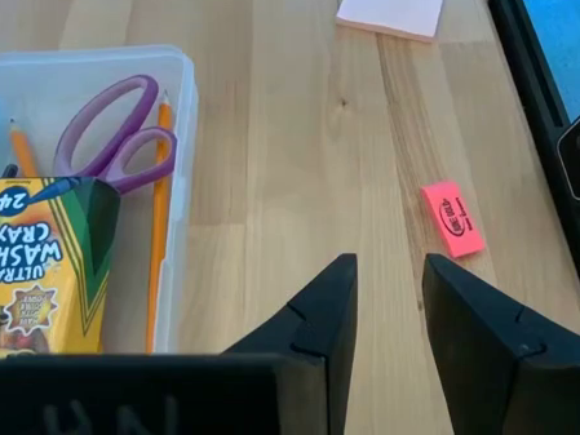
Determine the physical width of the tiny pink eraser near (452, 220). Reply in plain English.
=> Close to 20 millimetres.
depth check: the yellow-green crayon box near (5, 267) vs the purple-handled scissors near (109, 133), which is farther
Reply in plain English.
=> The purple-handled scissors is deeper.
What distance separates the tiny pink eraser near (452, 220) from the camera? Reply in plain English.
=> It's 242 millimetres away.
How long is the tiny pink eraser near (452, 220) in actual size? Reply in plain English.
=> It's 48 millimetres long.
